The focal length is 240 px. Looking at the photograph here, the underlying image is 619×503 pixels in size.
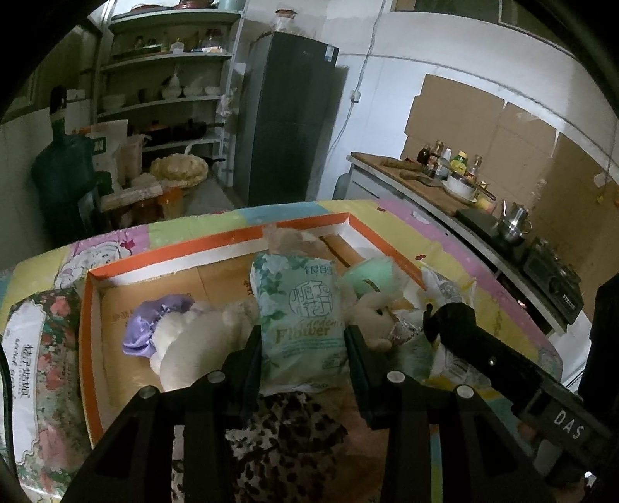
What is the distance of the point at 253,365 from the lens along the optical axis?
87 mm

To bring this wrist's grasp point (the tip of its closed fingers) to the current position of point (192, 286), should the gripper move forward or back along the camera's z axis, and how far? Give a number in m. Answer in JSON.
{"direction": "forward", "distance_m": 0.060}

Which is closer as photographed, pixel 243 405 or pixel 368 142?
pixel 243 405

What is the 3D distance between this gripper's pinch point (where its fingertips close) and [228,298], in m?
0.090

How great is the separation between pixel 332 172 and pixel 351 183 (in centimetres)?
96.3

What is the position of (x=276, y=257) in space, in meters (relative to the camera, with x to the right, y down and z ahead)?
(-0.017, -0.007, 0.132)

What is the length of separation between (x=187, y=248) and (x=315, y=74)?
1819 mm

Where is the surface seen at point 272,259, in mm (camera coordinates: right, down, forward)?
(-20, -6, 131)

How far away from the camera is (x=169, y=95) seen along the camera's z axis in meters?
1.076

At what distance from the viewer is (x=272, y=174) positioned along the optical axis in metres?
1.811

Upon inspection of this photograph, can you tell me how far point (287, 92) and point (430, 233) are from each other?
5.225 ft

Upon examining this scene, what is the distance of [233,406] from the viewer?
66 mm

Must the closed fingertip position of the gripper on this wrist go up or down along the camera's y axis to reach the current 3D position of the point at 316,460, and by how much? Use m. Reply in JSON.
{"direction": "down", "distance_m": 0.052}

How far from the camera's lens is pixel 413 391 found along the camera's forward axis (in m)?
0.066

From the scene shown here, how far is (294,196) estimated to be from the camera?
2115 millimetres

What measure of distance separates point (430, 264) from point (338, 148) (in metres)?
1.853

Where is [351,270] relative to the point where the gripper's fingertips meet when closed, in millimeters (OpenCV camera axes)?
(38, -34, 70)

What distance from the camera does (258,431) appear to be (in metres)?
0.089

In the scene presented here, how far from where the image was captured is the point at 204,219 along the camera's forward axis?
28.2cm

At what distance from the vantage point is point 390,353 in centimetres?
14.1

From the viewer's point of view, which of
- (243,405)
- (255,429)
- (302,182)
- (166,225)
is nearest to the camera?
(243,405)

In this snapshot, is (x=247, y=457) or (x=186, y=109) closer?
(x=247, y=457)

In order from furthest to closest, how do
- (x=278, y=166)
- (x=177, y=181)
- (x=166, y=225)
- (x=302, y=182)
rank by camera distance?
(x=302, y=182), (x=278, y=166), (x=177, y=181), (x=166, y=225)

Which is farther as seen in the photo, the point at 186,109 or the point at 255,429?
the point at 186,109

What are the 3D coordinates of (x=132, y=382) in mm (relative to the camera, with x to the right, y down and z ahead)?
(-120, 77, 115)

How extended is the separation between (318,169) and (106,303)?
2.175 metres

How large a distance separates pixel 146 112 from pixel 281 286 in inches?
78.21
